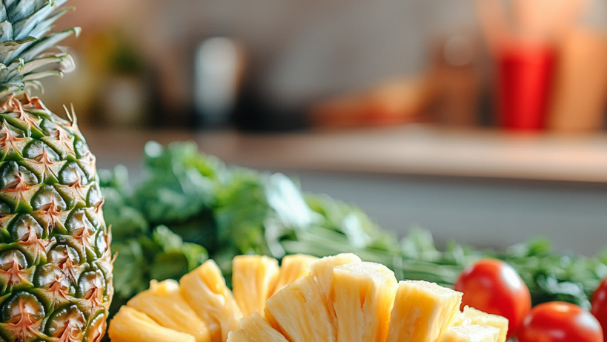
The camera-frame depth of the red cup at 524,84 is 73.1 inches.
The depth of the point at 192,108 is 79.8 inches.
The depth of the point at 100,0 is 88.0 inches.
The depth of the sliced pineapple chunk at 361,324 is 31.2 inches.
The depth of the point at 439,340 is 30.8 inches.
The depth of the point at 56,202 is 31.7 inches.
